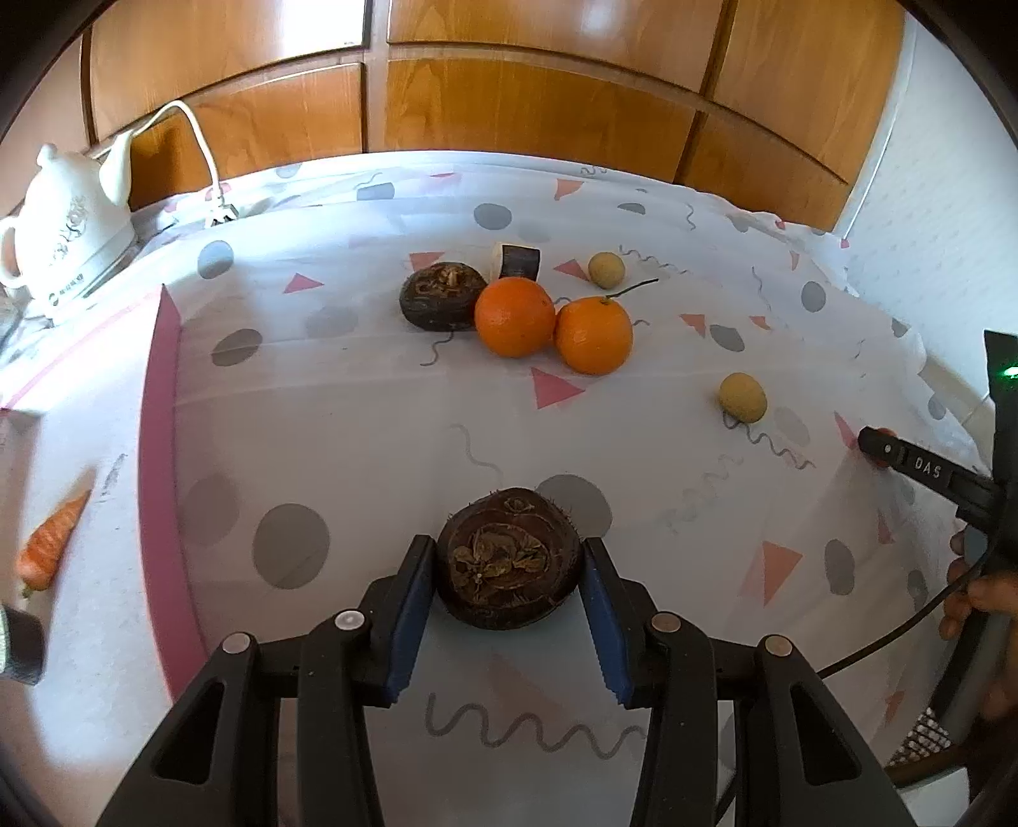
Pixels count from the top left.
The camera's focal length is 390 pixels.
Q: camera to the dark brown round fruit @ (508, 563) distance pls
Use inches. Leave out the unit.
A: 3.9
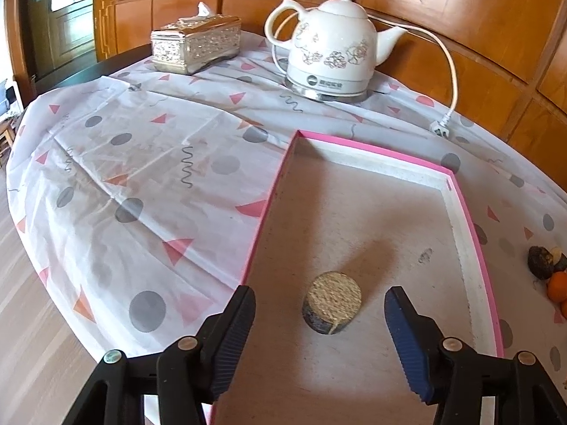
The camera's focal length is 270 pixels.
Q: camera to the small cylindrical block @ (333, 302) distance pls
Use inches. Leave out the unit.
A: 6.1
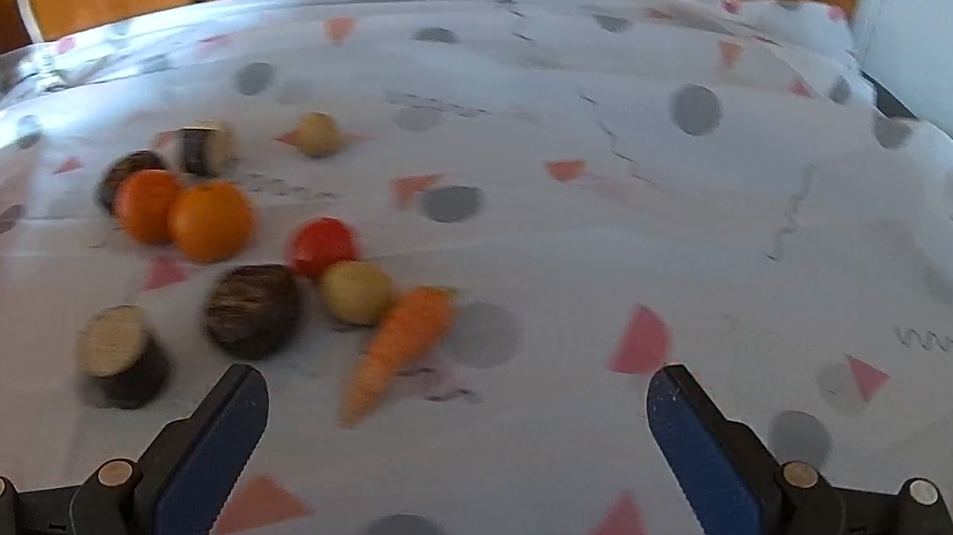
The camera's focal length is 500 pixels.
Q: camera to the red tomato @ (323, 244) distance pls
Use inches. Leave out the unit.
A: 8.0
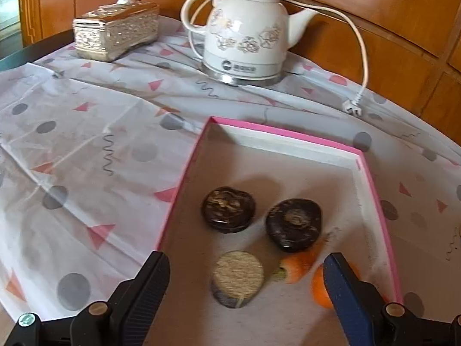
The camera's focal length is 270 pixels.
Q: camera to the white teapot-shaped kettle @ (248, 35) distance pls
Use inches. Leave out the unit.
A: 14.1
